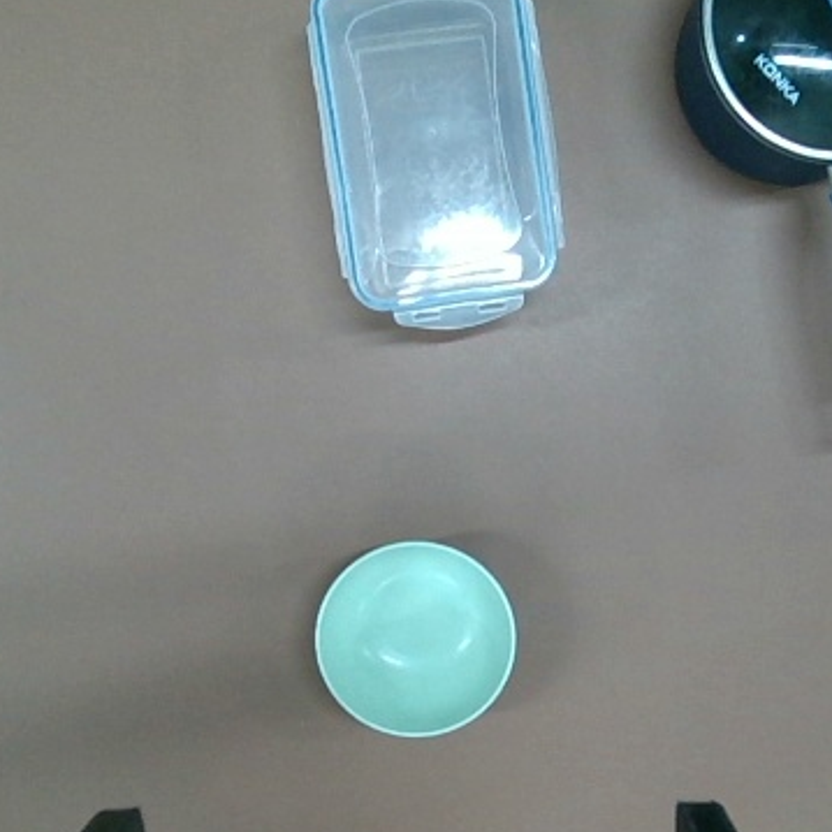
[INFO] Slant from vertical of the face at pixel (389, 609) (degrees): 86 degrees
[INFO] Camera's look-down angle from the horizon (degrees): 87 degrees
